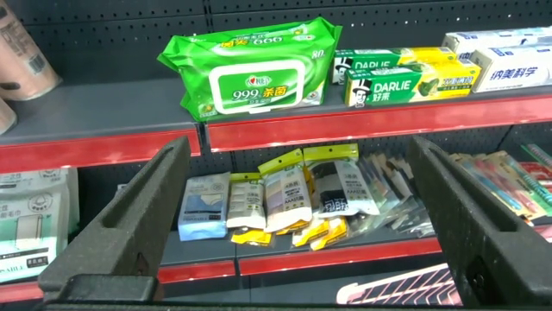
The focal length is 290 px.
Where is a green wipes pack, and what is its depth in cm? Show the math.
Position in the image: (252, 70)
Edge pixels: (183, 79), (332, 60)
Span in pixels = √((332 - 183)² + (79 - 60)²) = 150 px
Actual span ≈ 17.8 cm
Depth = focal length · actual span / span in pixels = 290 · 17.8 / 150 = 34.4 cm
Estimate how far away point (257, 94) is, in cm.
35.0
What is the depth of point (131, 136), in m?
0.38
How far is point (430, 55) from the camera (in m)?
0.42
